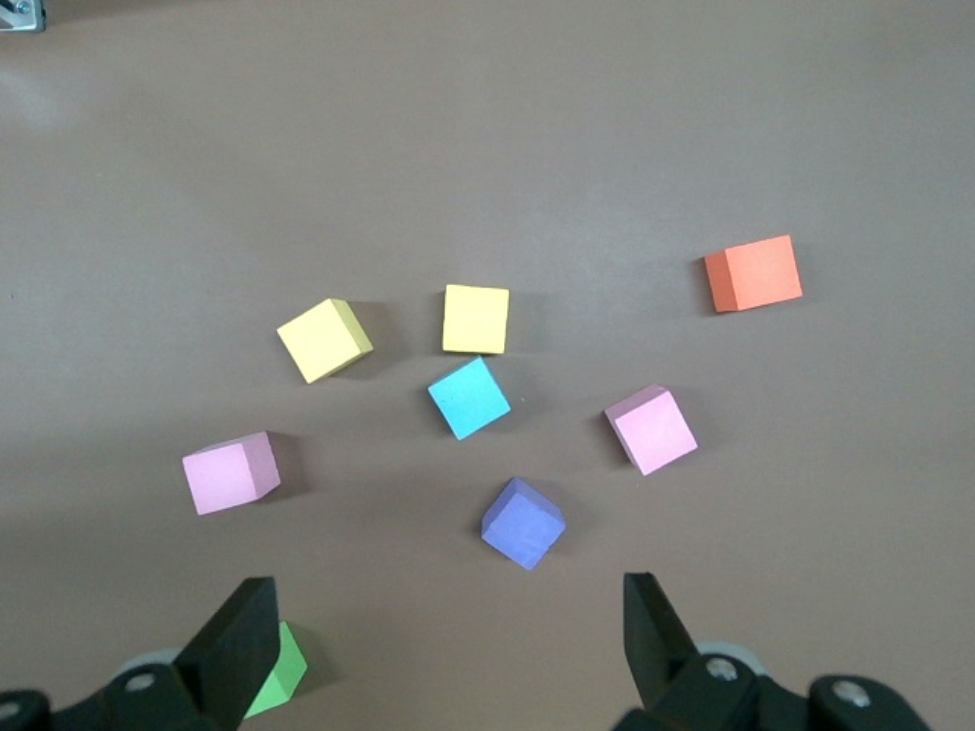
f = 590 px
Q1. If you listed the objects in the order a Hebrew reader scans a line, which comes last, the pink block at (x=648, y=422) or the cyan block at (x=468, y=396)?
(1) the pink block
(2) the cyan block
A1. (2) the cyan block

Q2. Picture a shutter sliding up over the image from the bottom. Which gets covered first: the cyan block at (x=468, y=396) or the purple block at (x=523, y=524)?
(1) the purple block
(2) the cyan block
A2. (1) the purple block

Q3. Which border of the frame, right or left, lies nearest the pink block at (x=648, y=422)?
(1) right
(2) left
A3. (1) right

